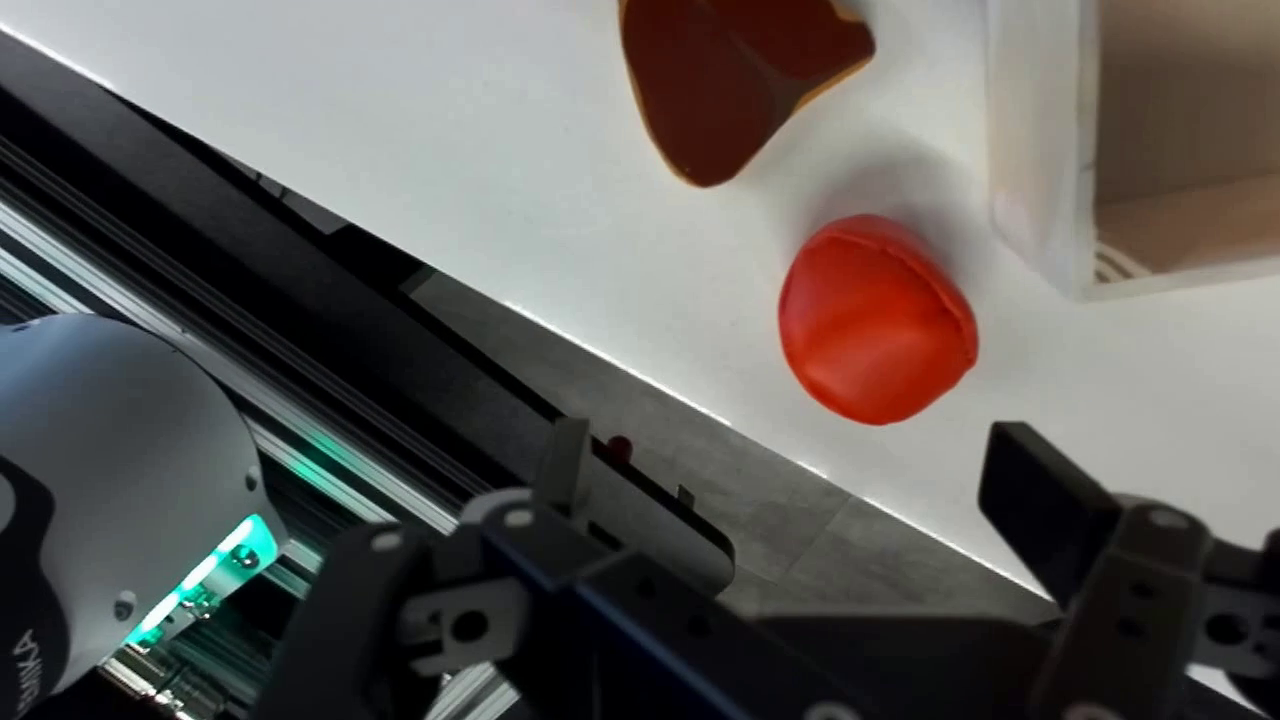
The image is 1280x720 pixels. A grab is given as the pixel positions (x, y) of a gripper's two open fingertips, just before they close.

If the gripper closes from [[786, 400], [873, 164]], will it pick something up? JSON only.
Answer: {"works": true}

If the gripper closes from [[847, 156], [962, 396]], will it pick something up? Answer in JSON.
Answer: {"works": true}

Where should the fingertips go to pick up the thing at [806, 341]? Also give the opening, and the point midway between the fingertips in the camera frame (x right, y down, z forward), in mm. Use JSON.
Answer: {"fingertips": [[745, 337], [998, 301]], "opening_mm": 75, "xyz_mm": [69, -13, 226]}

